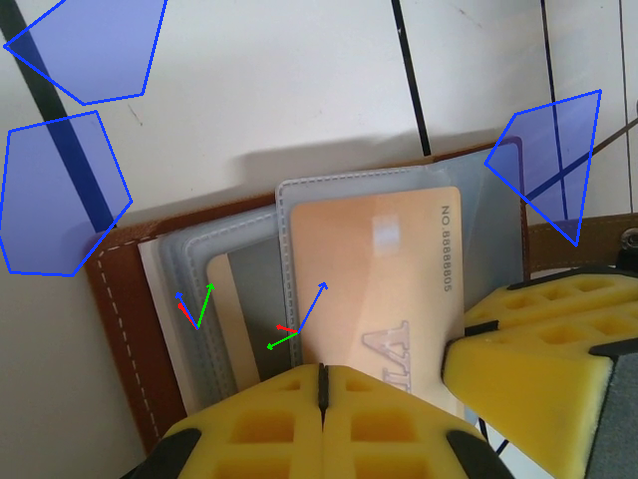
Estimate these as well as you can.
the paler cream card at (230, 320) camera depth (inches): 3.4
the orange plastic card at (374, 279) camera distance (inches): 4.0
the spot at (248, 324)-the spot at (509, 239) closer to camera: spot at (248, 324)
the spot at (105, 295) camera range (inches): 2.9
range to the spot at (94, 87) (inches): 2.9
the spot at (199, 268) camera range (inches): 3.2
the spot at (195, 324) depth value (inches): 3.3
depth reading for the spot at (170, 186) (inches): 3.3
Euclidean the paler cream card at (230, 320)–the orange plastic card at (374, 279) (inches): 1.5
